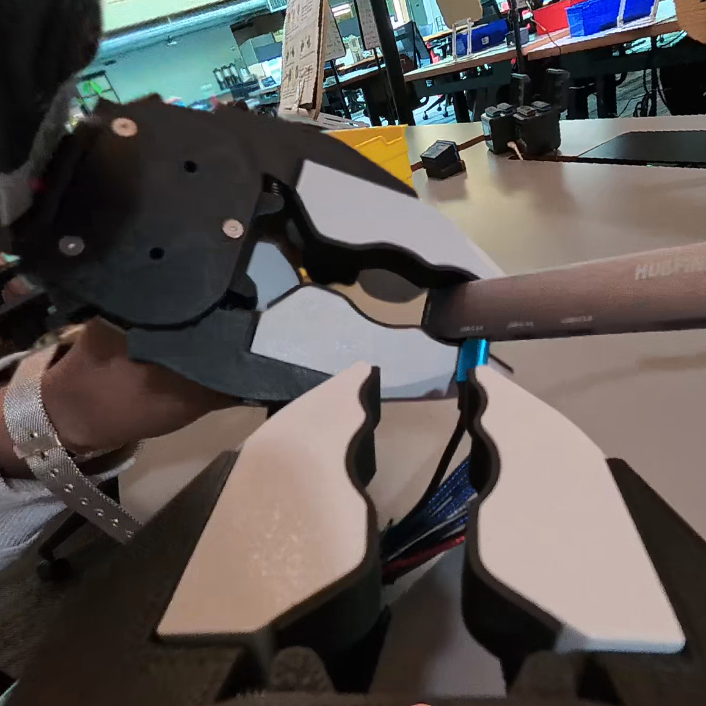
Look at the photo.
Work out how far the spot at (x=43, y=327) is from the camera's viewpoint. Looks like 40.3 inches.
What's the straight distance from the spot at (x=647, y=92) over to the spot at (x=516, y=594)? Somewhere around 88.9 inches.
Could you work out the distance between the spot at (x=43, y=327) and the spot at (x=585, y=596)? About 44.5 inches.
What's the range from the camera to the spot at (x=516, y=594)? 2.5 inches or so.
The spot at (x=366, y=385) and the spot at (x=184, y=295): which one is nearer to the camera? The spot at (x=366, y=385) is nearer.
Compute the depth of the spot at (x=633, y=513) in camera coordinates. It's 2.9 inches away.
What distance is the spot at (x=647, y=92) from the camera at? Roughly 70.1 inches from the viewpoint.
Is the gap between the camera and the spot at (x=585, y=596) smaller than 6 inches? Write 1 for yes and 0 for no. 1
